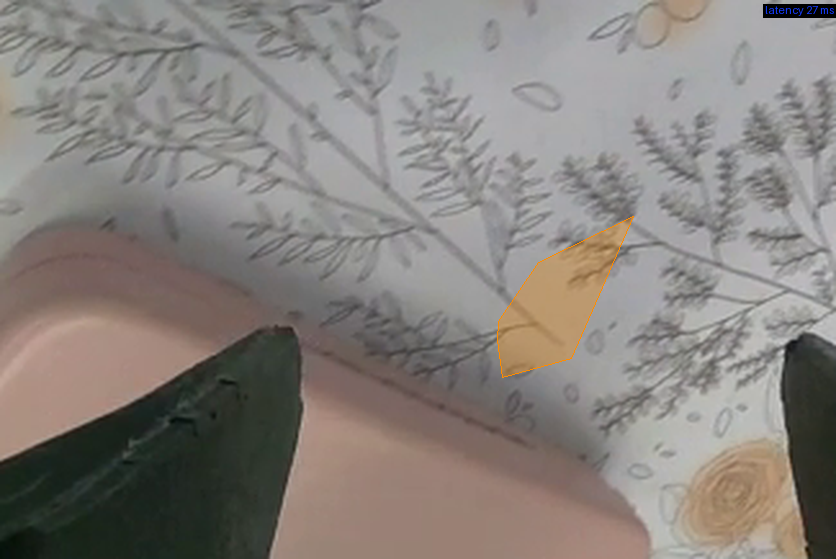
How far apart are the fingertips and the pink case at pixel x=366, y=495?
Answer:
That's about 7.3 cm.
